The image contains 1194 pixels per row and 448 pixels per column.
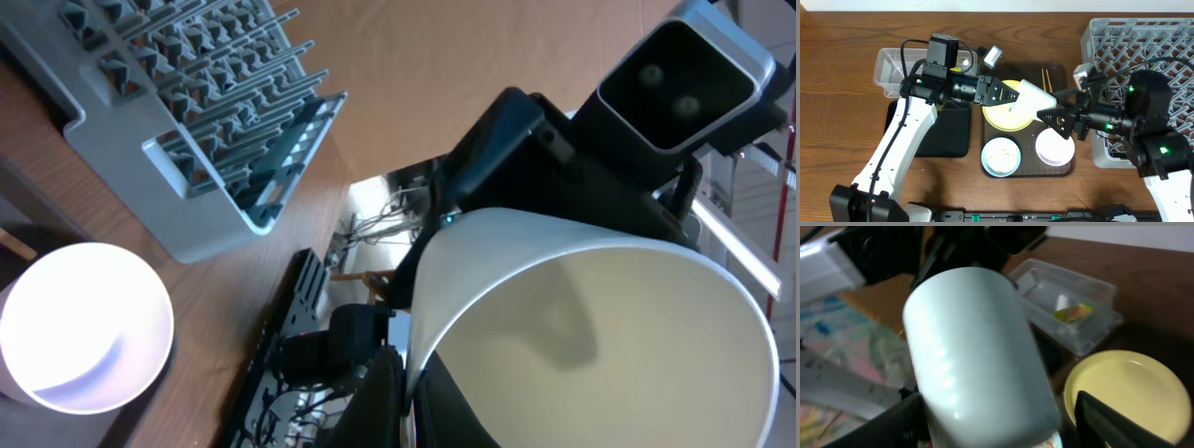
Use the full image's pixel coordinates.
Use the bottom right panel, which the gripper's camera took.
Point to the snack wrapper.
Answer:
[1074,311]

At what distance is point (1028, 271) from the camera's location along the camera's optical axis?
0.636m

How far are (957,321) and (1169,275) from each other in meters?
0.582

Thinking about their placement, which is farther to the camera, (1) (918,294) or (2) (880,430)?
(1) (918,294)

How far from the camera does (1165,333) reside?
38.9 centimetres

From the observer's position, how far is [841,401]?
345mm

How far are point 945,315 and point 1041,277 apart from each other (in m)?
0.589

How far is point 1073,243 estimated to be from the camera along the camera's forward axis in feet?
2.420

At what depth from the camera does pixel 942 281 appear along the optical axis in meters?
0.096

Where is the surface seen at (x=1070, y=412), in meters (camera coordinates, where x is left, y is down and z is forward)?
(-0.141, 0.144, 0.376)

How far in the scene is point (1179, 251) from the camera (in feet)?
1.592

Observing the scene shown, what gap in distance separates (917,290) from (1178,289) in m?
0.556

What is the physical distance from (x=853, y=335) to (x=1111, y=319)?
1154 millimetres

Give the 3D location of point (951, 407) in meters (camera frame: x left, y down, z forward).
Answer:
(0.018, 0.029, 0.080)

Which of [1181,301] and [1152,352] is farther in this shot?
[1181,301]

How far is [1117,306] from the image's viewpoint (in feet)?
1.582

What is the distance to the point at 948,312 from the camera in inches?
3.59

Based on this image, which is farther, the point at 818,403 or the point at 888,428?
the point at 818,403
